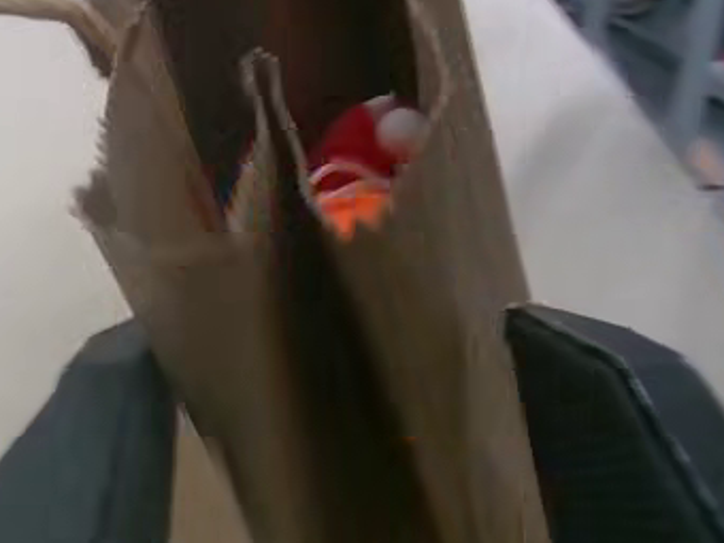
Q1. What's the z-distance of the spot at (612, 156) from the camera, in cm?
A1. About 40.8 cm

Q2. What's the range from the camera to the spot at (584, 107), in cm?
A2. About 44.8 cm

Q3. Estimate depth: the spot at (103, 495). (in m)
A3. About 0.062 m

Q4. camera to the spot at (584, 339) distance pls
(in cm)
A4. About 8.4 cm

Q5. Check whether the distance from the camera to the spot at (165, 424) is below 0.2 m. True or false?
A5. True

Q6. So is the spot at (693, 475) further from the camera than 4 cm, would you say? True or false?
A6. True

